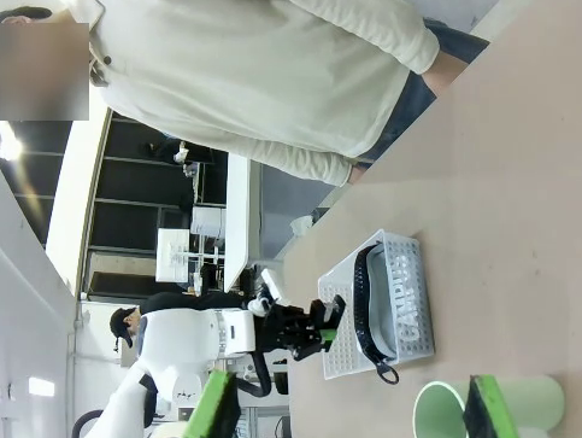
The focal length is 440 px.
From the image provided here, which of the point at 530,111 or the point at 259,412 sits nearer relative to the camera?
the point at 530,111

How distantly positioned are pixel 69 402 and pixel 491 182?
18.464 feet

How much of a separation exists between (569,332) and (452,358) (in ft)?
0.70

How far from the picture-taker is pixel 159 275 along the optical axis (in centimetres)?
480.7

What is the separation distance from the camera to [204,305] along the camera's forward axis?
2.376ft

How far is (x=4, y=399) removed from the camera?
8.953 feet

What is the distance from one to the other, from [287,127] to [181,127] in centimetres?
22.5

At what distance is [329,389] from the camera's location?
38.22 inches

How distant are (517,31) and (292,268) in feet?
3.10

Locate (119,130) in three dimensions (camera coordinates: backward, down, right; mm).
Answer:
(-6163, -1339, -2578)

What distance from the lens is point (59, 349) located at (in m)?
4.48

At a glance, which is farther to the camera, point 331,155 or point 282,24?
point 331,155

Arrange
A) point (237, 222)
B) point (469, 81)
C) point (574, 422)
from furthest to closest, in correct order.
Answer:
point (237, 222), point (469, 81), point (574, 422)

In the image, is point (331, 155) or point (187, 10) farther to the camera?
point (331, 155)

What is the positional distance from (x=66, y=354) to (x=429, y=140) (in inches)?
214.55

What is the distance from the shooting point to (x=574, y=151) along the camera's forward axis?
0.41 meters

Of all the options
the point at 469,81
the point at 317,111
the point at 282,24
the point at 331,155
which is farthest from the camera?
the point at 331,155

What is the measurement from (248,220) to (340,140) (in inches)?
50.31

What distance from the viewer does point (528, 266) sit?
18.26 inches

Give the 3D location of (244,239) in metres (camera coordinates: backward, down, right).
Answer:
(-2.092, 0.097, -0.227)

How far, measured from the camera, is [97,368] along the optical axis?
16.857 ft

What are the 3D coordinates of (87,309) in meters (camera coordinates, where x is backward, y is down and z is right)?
(-5.496, 1.196, -2.825)

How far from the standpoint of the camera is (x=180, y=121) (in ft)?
2.80
